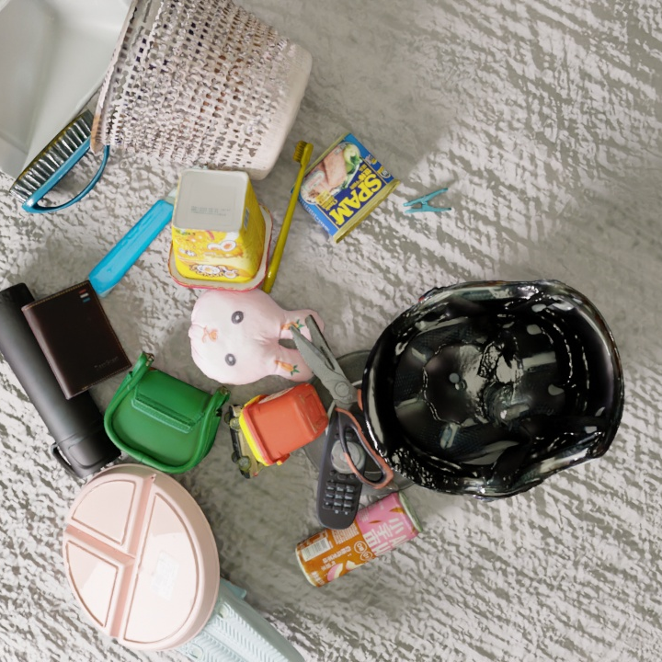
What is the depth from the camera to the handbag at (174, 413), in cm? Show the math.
Edge pixels: (114, 394), (214, 440)
True size parallel to the image plane ≈ 13.3 cm
Size in pixels = √((214 - 114)² + (440 - 394)²) = 110 px
Focal length ≈ 840 px
Depth = focal length · true size / size in pixels = 840 · 13.3 / 110 = 101.6 cm
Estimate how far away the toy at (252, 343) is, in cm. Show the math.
Edge pixels: (188, 329), (323, 328)
True size parallel to the image plane ≈ 16.1 cm
Size in pixels = √((323 - 188)² + (329 - 328)²) = 135 px
Depth = focal length · true size / size in pixels = 840 · 16.1 / 135 = 100.2 cm
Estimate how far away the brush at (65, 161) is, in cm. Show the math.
Edge pixels: (14, 194), (93, 115)
True size parallel to the image plane ≈ 13.4 cm
Size in pixels = √((93 - 14)² + (194 - 115)²) = 112 px
Depth = focal length · true size / size in pixels = 840 · 13.4 / 112 = 100.5 cm
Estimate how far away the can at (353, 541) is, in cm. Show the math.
Edge pixels: (302, 570), (411, 511)
True size parallel to the image plane ≈ 14.8 cm
Size in pixels = √((411 - 302)² + (570 - 511)²) = 124 px
Depth = focal length · true size / size in pixels = 840 · 14.8 / 124 = 100.3 cm
